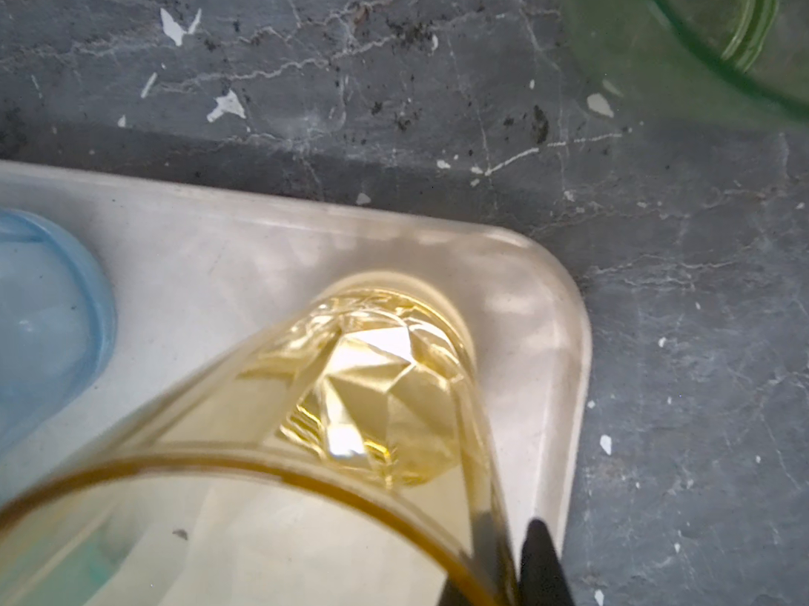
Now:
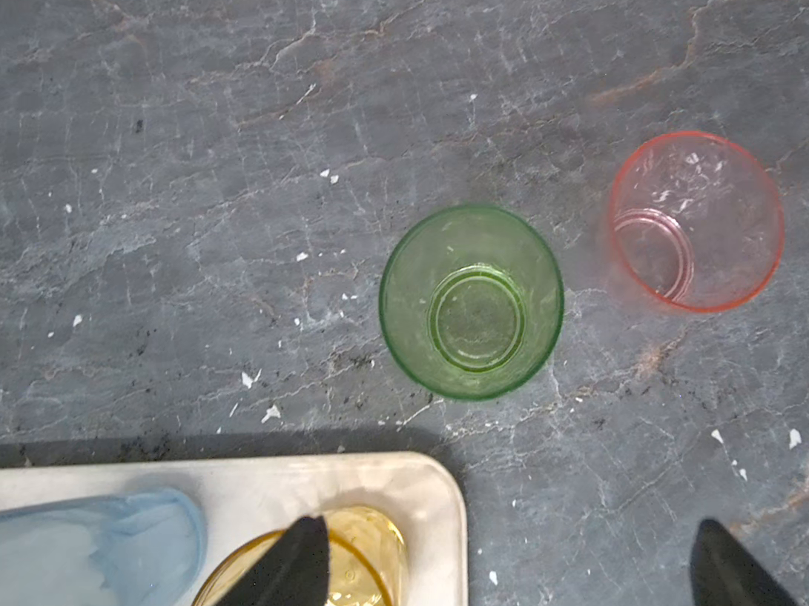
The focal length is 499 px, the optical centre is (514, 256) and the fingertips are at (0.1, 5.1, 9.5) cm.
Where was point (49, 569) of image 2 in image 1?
out of view
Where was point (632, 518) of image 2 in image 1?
out of view
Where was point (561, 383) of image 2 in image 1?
[795, 152]
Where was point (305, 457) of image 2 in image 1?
[294, 201]
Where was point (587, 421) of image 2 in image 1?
out of view
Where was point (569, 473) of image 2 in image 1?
[767, 311]
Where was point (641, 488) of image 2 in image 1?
out of view
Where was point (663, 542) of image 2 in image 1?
out of view
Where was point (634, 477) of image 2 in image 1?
out of view
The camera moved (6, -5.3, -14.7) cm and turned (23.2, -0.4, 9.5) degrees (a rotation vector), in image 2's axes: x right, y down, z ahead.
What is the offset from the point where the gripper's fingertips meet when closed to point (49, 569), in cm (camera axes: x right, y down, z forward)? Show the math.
In image 1: out of view, so can't triangulate
Estimated depth ~ 17.6 cm
Right of the camera ~ -16.4 cm
Down from the camera ~ 10.3 cm
From the fingertips = (right, down, depth) - fingertips = (-16.4, 10.3, 17.6) - (0.1, 5.1, 9.5) = (-16.5, 5.2, 8.1) cm
Between the fingers? no
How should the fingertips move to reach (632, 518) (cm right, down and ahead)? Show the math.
In image 1: out of view, so can't triangulate
Estimated depth ~ 29.2 cm
Right of the camera ~ 6.9 cm
Down from the camera ~ 14.3 cm
From the fingertips = (right, down, depth) - fingertips = (6.9, 14.3, 29.2) - (0.1, 5.1, 9.5) = (6.8, 9.2, 19.7) cm
Between the fingers? no
